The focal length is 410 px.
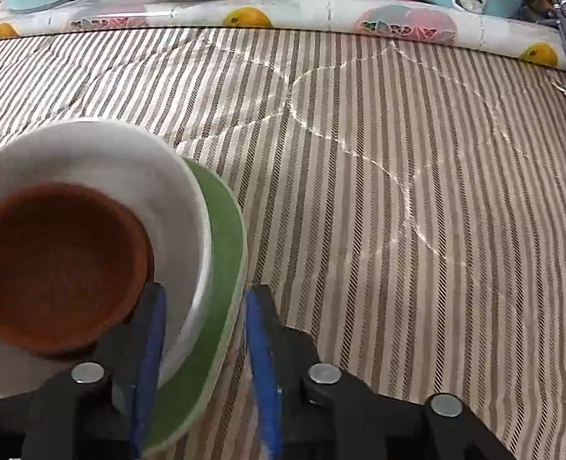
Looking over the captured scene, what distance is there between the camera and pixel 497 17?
269 mm

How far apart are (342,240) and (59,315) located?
0.139 m

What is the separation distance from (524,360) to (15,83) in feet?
1.355

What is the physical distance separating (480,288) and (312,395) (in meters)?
0.154

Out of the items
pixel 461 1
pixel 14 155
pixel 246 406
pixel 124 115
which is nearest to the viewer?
pixel 14 155

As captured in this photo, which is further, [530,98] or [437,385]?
[530,98]

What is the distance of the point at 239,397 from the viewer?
172mm

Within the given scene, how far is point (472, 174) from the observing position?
0.756 ft

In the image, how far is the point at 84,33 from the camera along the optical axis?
0.302 meters

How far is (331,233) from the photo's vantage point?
0.211 meters

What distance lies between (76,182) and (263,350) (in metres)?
0.115

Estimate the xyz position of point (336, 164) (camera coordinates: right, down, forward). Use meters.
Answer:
(0.031, -0.037, 0.232)

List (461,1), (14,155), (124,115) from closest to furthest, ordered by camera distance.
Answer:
(14,155) → (124,115) → (461,1)

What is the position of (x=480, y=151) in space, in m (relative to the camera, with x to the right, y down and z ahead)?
(0.130, -0.047, 0.239)

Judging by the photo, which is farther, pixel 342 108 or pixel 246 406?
pixel 342 108

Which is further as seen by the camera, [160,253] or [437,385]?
[437,385]

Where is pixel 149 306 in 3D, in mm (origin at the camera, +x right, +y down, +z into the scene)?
(-36, 21, 105)

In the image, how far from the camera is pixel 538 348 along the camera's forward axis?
18.0 centimetres

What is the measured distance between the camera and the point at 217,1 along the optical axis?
11.08 inches

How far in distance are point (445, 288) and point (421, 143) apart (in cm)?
9.3

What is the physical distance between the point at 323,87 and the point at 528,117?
0.158m

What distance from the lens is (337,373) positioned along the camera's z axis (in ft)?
0.275

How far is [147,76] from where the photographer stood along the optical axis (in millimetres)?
269
